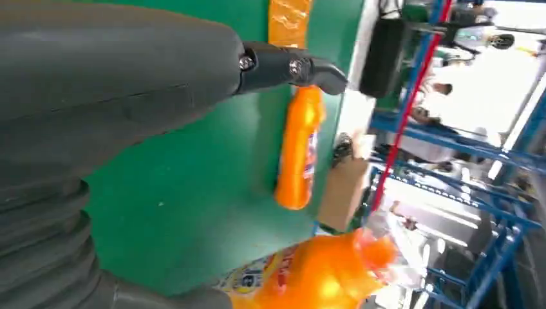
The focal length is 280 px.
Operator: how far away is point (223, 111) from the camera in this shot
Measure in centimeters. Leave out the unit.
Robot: 39.4
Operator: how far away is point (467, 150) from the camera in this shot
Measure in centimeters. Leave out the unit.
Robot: 212.9
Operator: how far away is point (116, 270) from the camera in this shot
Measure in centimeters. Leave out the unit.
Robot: 32.2
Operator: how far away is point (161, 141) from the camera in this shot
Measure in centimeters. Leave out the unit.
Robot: 31.7
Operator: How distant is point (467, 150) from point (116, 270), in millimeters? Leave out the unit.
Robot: 2465
